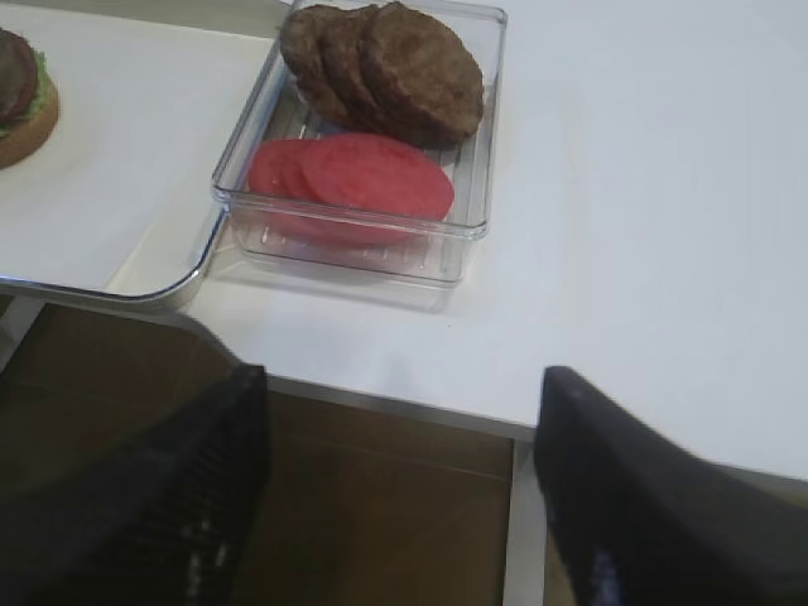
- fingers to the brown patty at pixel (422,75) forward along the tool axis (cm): 28.0
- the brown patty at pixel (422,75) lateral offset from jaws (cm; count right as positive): 1.1
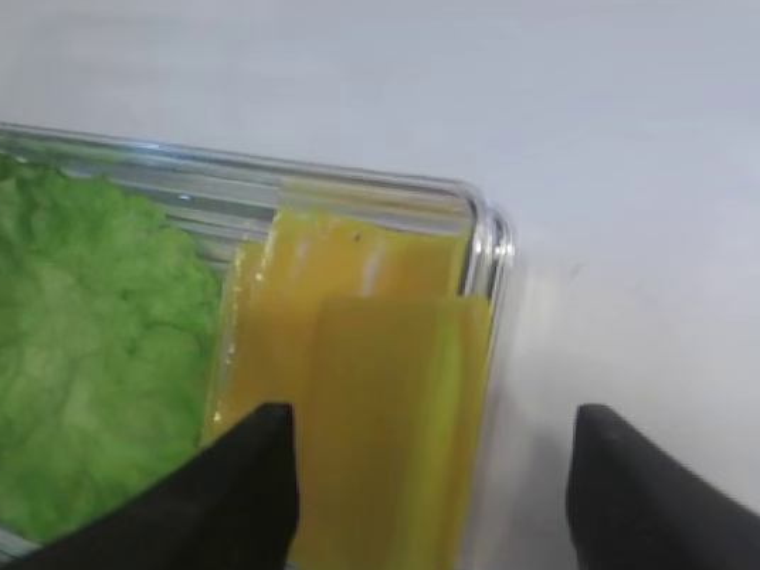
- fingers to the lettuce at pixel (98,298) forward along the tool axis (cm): 10.9
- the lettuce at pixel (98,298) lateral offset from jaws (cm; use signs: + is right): -10.8
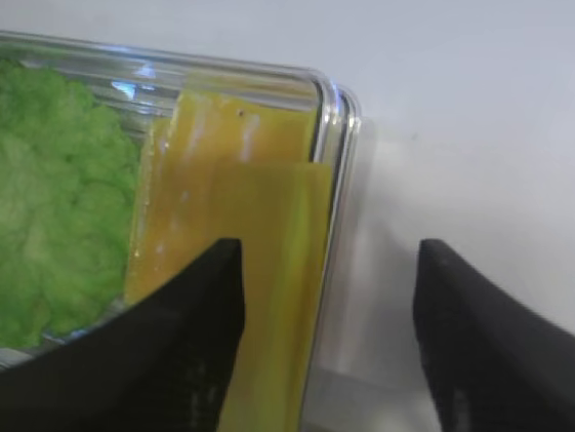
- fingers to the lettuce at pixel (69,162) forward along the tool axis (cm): 9.3
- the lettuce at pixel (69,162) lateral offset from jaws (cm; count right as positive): -10.8
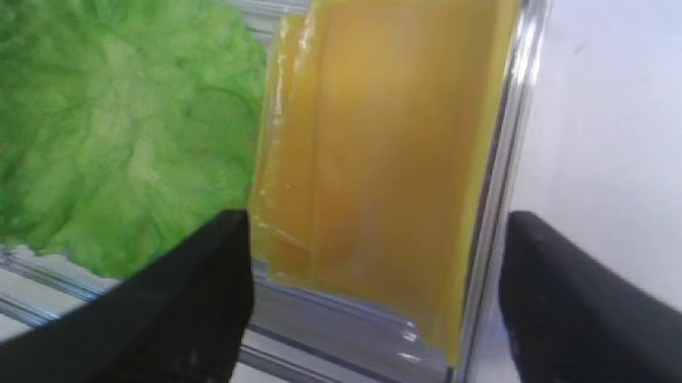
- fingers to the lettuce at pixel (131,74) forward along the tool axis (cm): 10.4
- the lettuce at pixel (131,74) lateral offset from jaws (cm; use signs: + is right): -9.0
